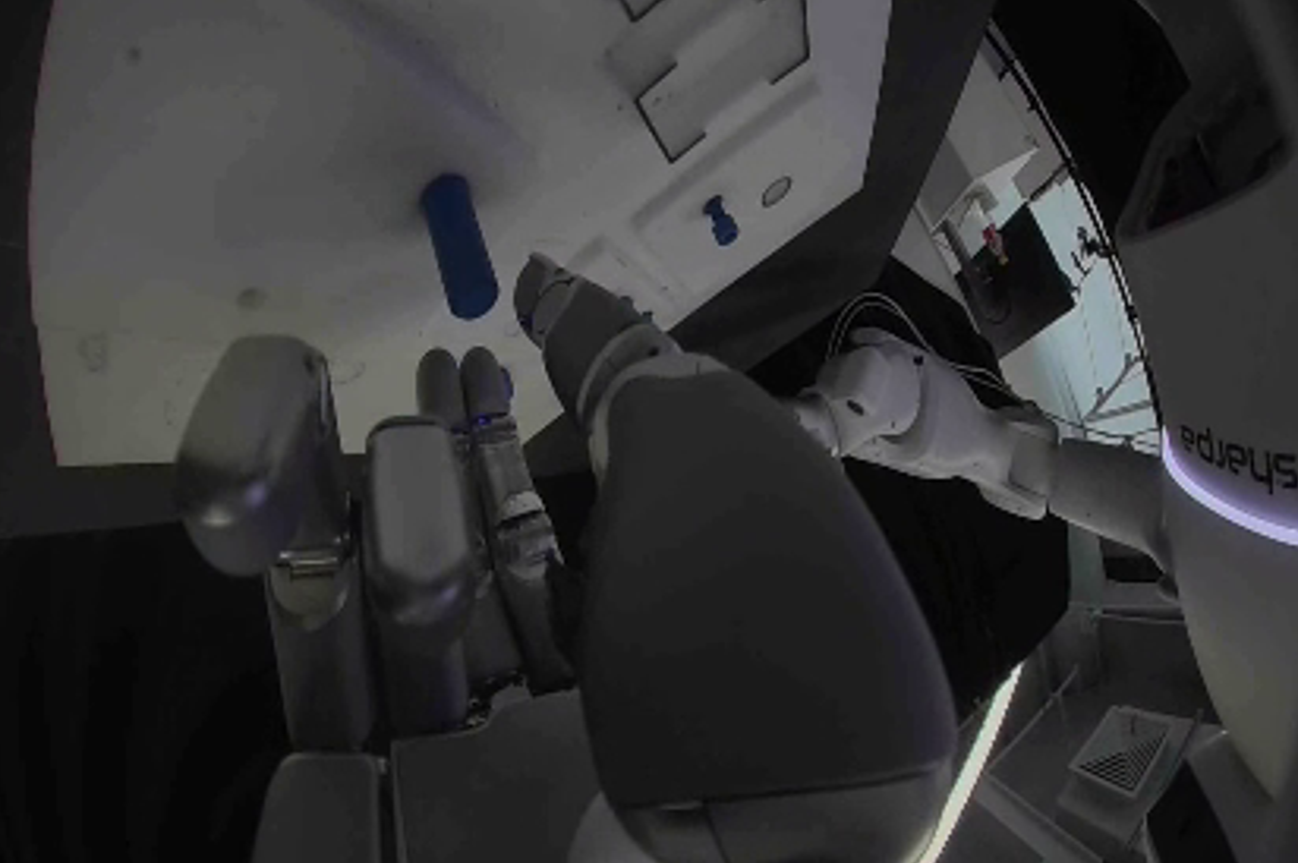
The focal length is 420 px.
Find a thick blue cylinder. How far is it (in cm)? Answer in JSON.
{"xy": [445, 203], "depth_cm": 11.7}
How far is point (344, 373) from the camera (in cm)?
17.9
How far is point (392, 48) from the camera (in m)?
0.08
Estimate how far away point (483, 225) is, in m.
0.15
